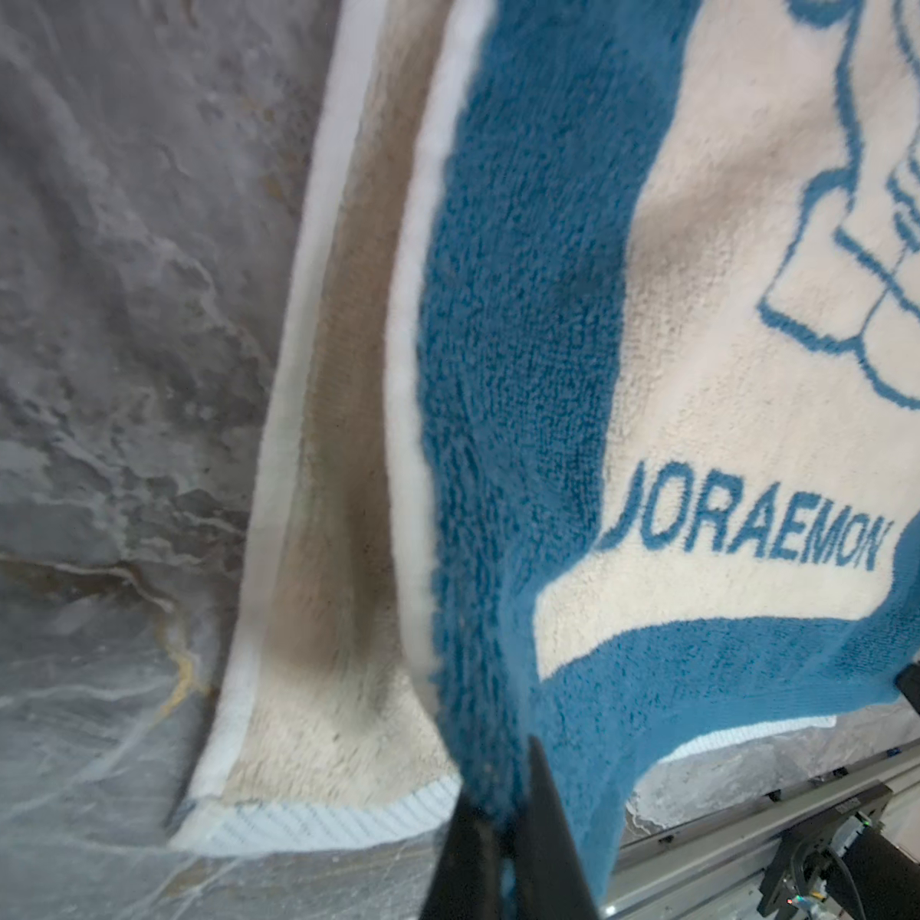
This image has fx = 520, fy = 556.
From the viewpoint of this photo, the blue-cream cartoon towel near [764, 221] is 126 millimetres away.
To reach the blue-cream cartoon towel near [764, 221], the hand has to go right.
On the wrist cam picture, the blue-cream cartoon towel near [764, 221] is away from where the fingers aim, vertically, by 83 millimetres up.
